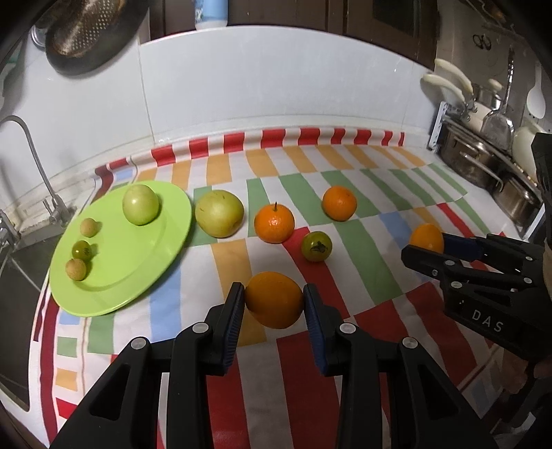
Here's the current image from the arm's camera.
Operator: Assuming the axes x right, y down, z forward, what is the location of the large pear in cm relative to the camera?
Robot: (-5.2, -2.1, 19.6)
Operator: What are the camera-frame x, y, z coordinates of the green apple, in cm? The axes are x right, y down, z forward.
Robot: (-15.6, -3.6, 21.2)
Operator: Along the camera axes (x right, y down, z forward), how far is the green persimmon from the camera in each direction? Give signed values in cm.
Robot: (3.9, 1.0, 18.8)
